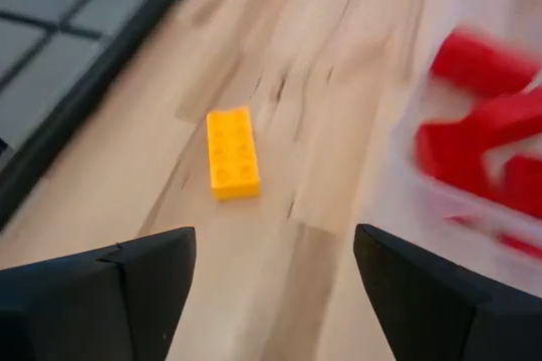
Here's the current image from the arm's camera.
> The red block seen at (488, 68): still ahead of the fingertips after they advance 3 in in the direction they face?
Yep.
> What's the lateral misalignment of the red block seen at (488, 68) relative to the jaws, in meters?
From here, 0.167 m right.
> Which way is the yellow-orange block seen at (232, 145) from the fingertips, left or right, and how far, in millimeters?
20 mm left to line up with the yellow-orange block seen at (232, 145).
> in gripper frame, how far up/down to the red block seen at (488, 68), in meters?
For the arm to point straight at the red block seen at (488, 68), its up/down shift in the tool frame is 0.054 m up.
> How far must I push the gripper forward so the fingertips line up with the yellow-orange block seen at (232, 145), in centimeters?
Roughly 12.5 cm ahead of the tips.
